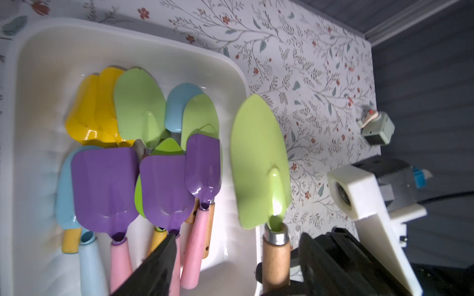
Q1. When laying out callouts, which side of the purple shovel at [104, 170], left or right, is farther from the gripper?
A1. left

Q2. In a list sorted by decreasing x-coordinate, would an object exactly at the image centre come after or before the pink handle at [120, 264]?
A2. before

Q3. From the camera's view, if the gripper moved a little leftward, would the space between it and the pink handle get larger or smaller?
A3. smaller

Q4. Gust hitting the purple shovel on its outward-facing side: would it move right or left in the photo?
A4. right

